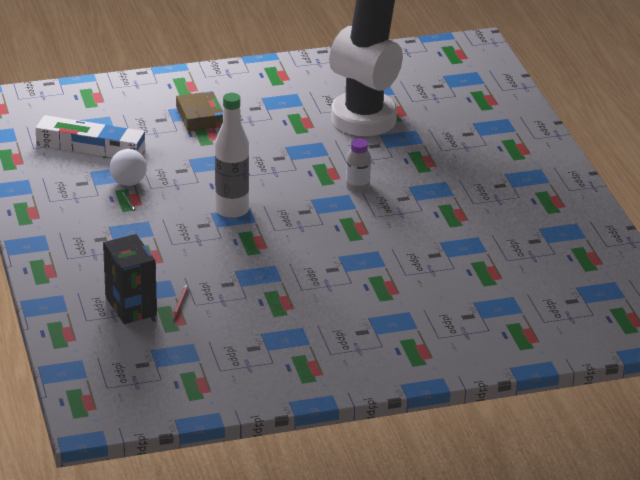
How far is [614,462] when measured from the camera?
4555 mm

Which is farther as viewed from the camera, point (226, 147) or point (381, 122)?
point (381, 122)

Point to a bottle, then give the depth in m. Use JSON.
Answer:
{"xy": [358, 166], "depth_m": 3.901}

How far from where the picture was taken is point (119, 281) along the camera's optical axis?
3552 millimetres

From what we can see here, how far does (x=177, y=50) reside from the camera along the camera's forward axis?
5966mm

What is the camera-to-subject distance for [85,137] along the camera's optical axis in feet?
13.135

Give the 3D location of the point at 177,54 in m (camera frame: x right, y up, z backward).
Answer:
(-0.391, 0.509, -5.948)

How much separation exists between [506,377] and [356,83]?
0.800 m

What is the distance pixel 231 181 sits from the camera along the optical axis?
381.4cm

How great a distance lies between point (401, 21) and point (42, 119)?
7.378 feet

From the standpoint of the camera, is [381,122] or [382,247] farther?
[381,122]

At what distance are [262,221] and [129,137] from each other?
1.083 feet

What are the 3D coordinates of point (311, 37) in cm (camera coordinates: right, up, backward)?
(-2.4, 56.5, -604.2)

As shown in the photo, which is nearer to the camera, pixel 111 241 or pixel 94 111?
pixel 111 241

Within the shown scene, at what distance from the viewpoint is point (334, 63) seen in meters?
4.055

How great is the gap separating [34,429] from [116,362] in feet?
3.793

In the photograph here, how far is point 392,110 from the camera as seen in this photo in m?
4.106

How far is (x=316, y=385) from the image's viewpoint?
346.4cm
